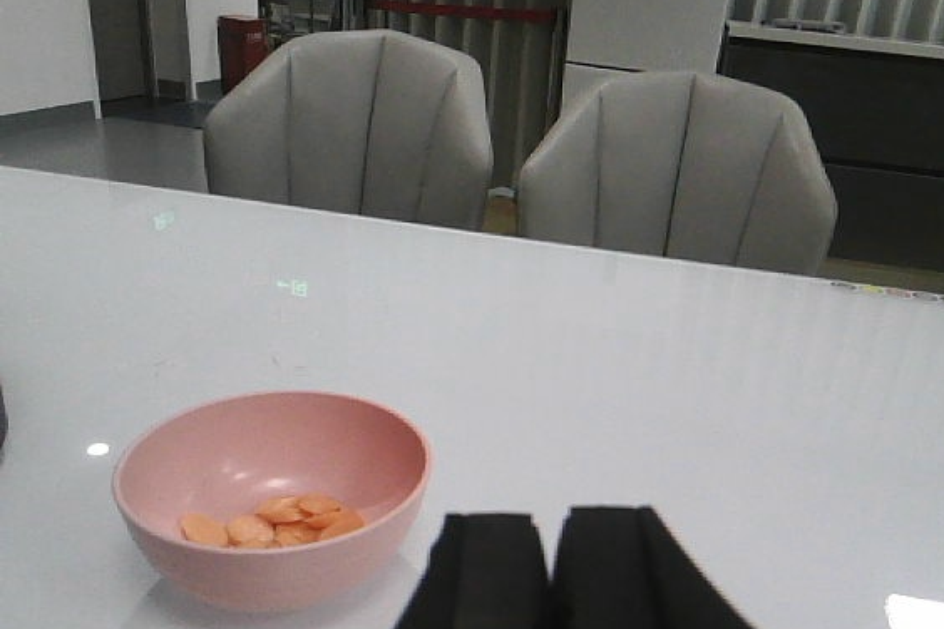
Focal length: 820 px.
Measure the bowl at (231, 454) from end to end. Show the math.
Physical size ≈ 12.0 cm
Endpoints: (116, 501), (420, 501)
Size in the image = 420 - 116 = 304 px
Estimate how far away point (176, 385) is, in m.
0.542
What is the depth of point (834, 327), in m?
0.755
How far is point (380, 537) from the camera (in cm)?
34.2
